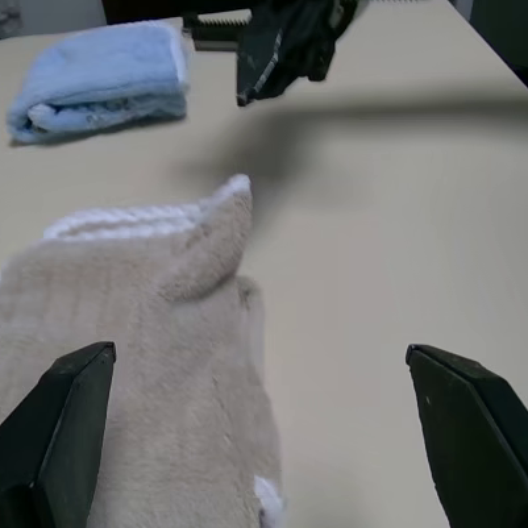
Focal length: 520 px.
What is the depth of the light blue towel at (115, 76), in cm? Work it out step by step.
Real span ≈ 13.2 cm
Edge pixels: (19, 94), (185, 64)
Span in the image = √((185 − 19)² + (94 − 64)²) = 169 px
Distance = focal length × real span ÷ span in the image = 520 × 13.2 ÷ 169 = 40.6 cm
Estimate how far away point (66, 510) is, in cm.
8.3
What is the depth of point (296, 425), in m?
0.208
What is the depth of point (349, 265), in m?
0.271
